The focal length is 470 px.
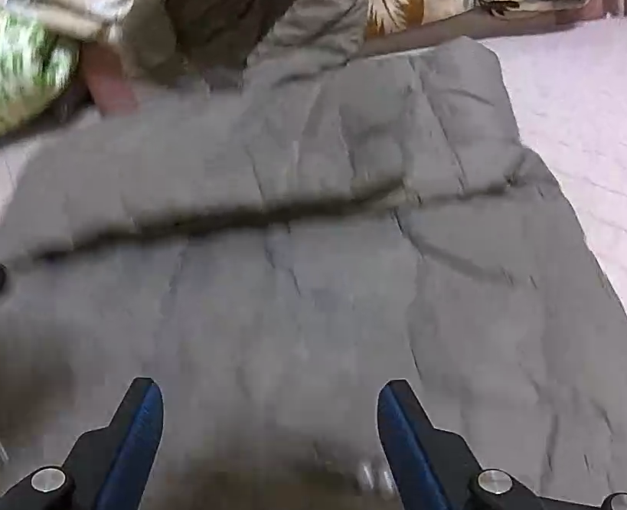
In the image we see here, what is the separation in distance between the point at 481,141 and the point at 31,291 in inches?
14.87

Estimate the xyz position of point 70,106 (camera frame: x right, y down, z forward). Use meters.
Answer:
(-0.403, -0.253, 0.687)

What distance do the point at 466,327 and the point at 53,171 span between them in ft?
1.270

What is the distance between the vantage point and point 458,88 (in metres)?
0.351

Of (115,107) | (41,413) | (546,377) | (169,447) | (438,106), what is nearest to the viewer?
(546,377)

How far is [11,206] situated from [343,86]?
34.6 centimetres

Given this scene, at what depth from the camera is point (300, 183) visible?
1.014 ft

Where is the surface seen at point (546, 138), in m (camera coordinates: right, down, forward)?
(0.206, -0.102, 0.368)

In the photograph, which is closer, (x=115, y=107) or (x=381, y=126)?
(x=381, y=126)

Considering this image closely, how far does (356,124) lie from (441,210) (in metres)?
0.084

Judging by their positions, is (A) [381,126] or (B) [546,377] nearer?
(B) [546,377]

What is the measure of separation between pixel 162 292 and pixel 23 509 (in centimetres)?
26.4

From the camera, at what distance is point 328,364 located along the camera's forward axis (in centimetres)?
24.2

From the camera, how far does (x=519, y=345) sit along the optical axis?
8.52 inches

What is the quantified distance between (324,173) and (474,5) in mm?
359

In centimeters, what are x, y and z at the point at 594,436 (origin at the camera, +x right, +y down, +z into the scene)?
(12.8, 7.9, 17.3)

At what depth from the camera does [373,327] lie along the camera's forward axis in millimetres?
252

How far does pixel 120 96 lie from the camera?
0.638m

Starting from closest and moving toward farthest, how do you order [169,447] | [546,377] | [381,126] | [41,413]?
[546,377], [169,447], [41,413], [381,126]

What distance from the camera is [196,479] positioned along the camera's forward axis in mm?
207

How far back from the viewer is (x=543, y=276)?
0.239 m

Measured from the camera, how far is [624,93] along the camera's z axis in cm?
39.0

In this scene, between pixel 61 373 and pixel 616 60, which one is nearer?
pixel 61 373
